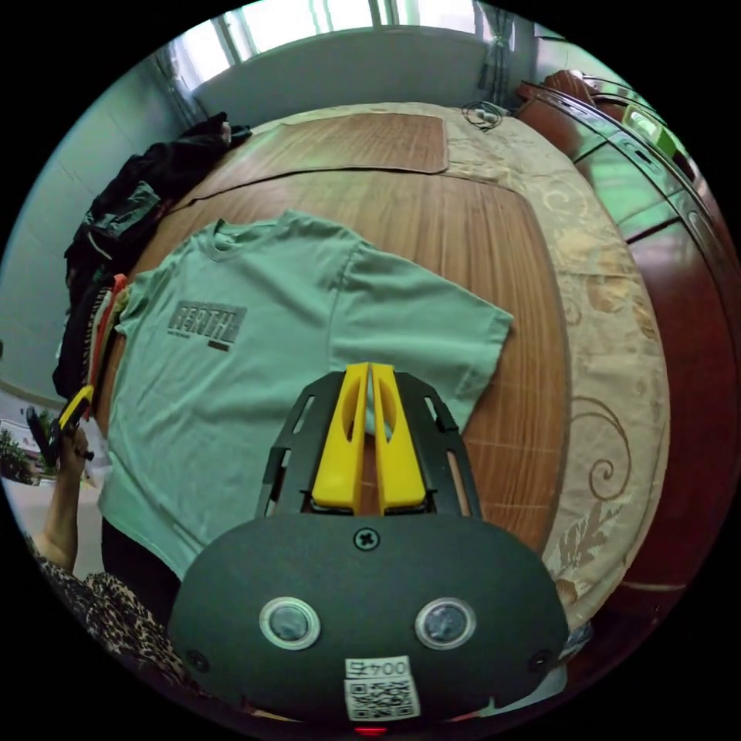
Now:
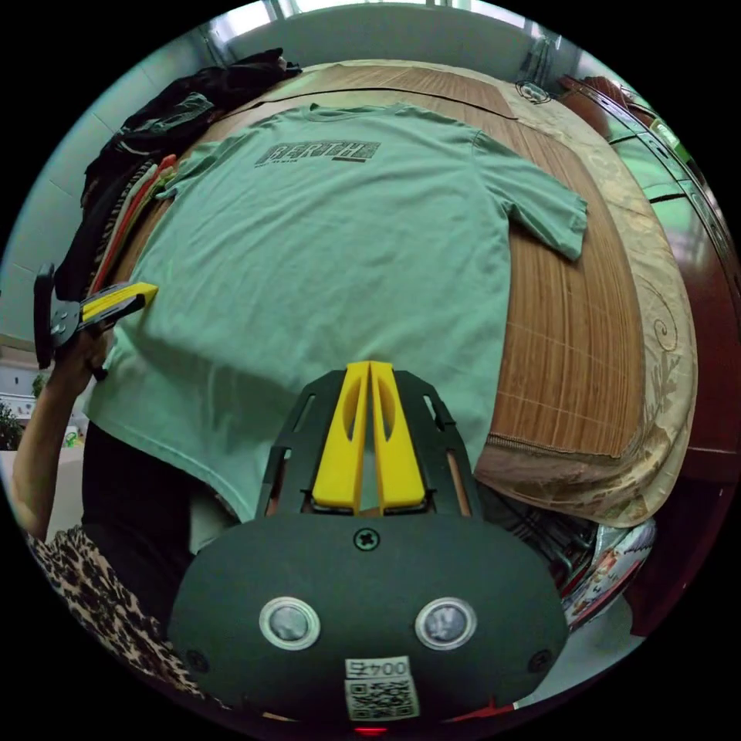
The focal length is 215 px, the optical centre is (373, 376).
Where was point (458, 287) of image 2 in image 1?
hidden
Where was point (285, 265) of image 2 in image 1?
[188, 470]
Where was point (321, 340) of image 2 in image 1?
[214, 529]
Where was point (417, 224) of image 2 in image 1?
[258, 444]
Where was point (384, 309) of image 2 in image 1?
[241, 519]
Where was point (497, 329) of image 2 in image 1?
hidden
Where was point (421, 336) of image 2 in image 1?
hidden
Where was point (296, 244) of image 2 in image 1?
[191, 452]
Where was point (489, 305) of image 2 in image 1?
hidden
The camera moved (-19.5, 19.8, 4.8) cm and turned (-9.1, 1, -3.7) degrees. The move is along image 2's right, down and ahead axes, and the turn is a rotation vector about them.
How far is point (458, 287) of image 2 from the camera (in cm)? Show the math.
In image 1: hidden, so can't triangulate
Depth ~ 18.4 cm
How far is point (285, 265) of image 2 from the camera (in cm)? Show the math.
In image 1: (188, 470)
Lens distortion: too large to triangulate
Depth ~ 19.5 cm
